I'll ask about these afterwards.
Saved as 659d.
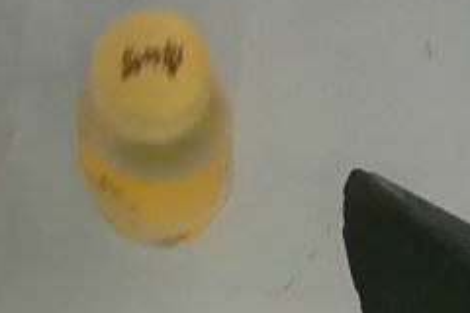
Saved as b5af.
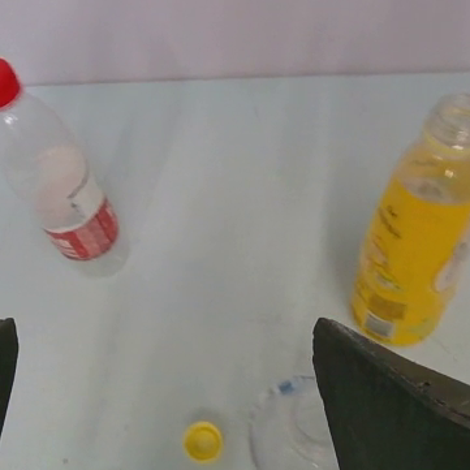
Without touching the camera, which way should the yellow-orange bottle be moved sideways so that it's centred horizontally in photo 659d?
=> right
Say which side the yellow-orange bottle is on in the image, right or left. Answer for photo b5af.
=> right
